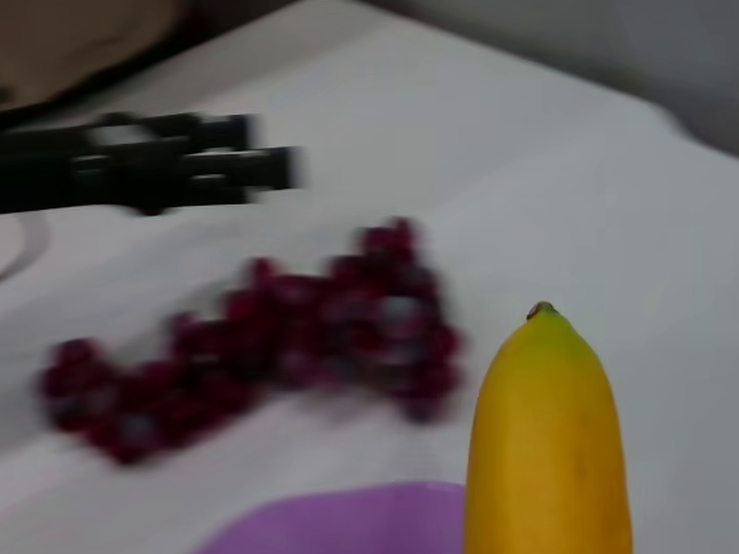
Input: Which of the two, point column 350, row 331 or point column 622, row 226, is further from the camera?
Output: point column 622, row 226
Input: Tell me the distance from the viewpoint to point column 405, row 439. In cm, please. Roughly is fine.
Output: 39
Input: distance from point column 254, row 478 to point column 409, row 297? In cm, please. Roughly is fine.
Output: 11
